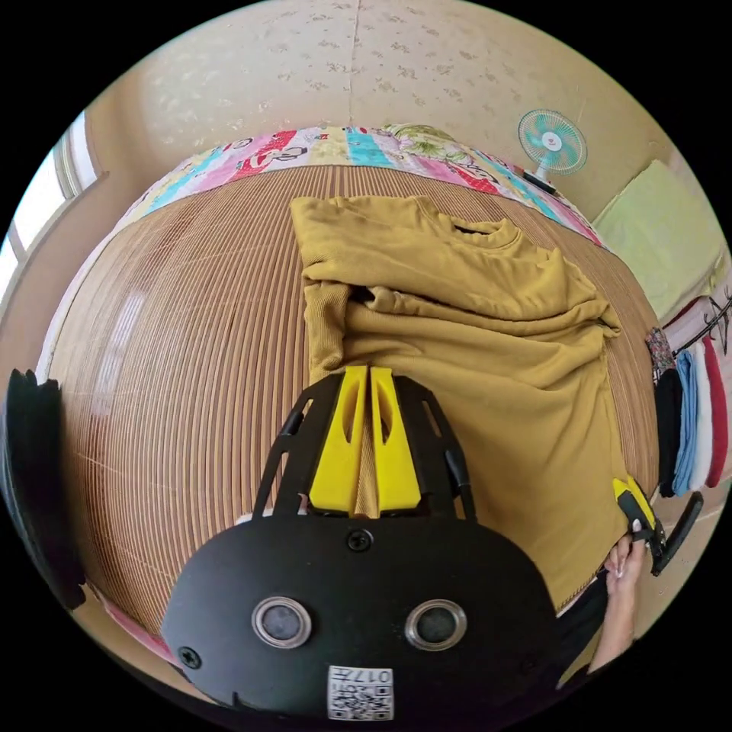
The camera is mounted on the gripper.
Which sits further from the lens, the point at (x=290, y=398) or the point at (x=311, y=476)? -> the point at (x=290, y=398)
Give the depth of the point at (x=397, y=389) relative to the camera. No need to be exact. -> about 11 cm
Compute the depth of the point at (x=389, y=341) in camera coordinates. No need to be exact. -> about 16 cm
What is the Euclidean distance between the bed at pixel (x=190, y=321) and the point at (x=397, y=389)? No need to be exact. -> about 20 cm
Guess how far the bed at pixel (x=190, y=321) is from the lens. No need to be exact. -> about 16 cm
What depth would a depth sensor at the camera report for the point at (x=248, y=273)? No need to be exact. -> about 18 cm
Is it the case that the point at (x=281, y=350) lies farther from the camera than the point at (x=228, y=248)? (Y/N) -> N
